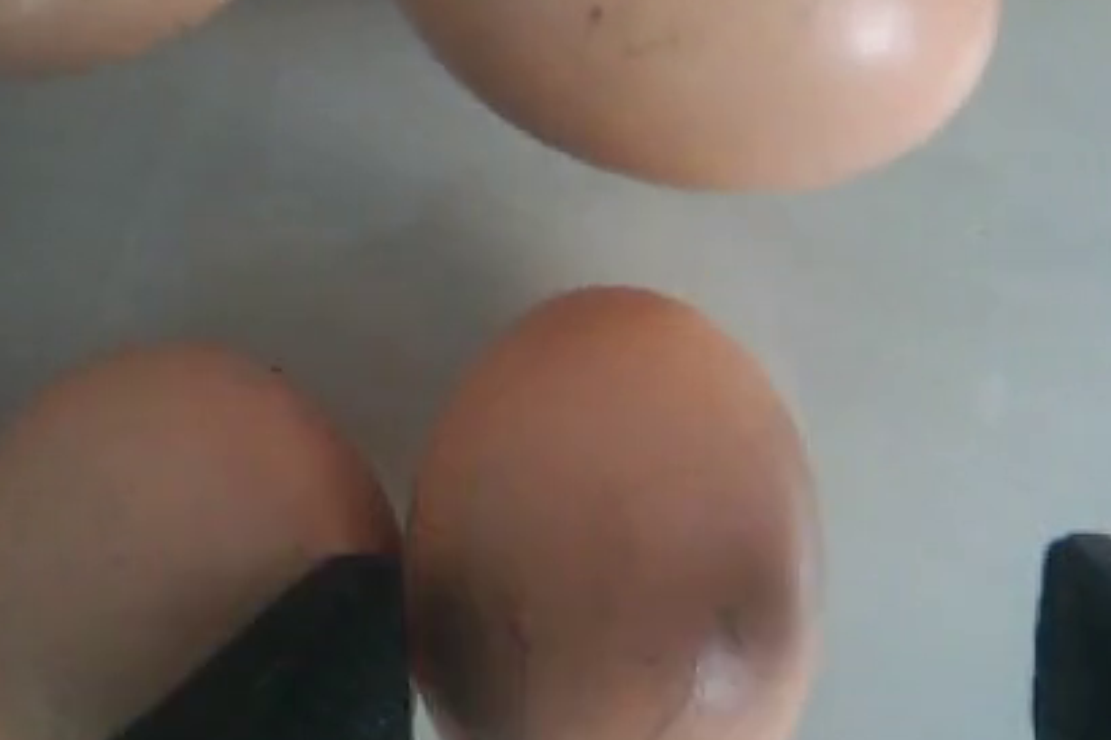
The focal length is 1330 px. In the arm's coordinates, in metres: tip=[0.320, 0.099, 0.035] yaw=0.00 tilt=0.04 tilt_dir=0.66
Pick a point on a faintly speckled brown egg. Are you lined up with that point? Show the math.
Faintly speckled brown egg: at (172, 486)
Spot straight below the gripper: (717, 649)
Error right in the image ~ -0.049 m
Error up in the image ~ 0.012 m
Image right, in the arm's axes = (cos(yaw), sin(yaw)) = (cos(0.00), sin(0.00)) = (1.000, 0.000)
Image up, in the arm's axes = (-sin(yaw), cos(yaw)) = (0.000, 1.000)
Move = error right * image right + error up * image up = -0.049 * (1.000, 0.000) + 0.012 * (0.000, 1.000) = (-0.049, 0.012) m
Target = tip + move = (0.320, 0.099) + (-0.049, 0.012) = (0.271, 0.111) m
Length of the move = sqrt((-0.049)**2 + 0.012**2) = 0.050 m
Lined up (within 0.02 m)? 0.050 >= 0.02, so no
